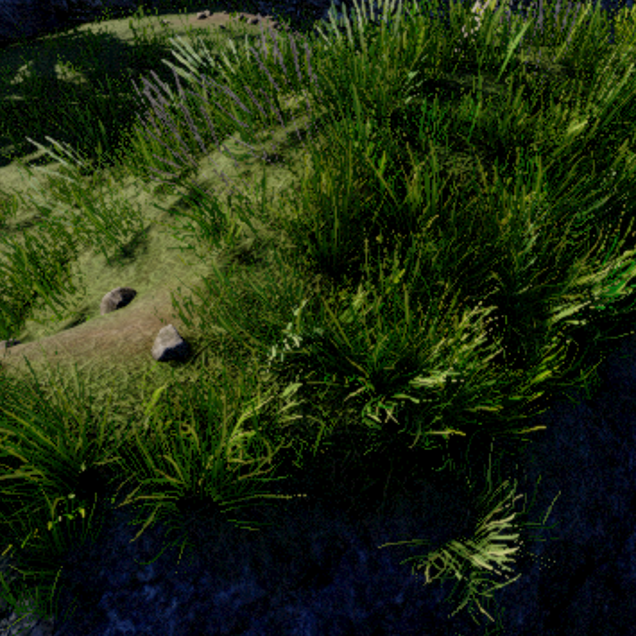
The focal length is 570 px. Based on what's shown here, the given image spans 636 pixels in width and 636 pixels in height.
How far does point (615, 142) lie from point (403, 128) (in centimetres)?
206

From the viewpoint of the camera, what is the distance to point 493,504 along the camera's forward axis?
151 inches

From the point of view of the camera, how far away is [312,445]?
366 cm

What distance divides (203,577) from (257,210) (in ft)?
9.65

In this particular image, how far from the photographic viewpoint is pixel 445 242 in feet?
13.8

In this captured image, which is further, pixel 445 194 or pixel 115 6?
pixel 115 6

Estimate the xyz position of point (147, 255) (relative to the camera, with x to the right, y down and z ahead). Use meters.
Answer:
(-1.60, -0.59, 5.68)

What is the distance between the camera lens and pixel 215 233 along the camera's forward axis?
5.00m

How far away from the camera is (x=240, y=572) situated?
3527 millimetres

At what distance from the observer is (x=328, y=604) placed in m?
3.64

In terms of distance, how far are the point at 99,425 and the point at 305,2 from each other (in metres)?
19.3

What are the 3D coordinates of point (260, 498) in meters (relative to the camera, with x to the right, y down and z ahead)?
(-0.35, 1.15, 3.64)

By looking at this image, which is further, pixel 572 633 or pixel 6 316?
pixel 6 316

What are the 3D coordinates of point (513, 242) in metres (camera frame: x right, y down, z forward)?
(1.53, -0.58, 4.35)

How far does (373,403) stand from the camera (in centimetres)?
400

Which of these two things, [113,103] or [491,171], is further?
[113,103]

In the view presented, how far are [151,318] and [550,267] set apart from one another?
10.2ft

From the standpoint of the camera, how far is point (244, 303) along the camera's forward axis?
4519 mm

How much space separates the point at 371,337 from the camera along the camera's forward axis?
13.1 ft

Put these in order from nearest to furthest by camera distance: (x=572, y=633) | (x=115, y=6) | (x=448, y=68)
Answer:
1. (x=572, y=633)
2. (x=448, y=68)
3. (x=115, y=6)

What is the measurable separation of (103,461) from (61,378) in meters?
0.63

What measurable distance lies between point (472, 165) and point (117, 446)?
11.7 feet

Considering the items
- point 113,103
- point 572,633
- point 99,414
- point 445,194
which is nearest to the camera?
point 99,414
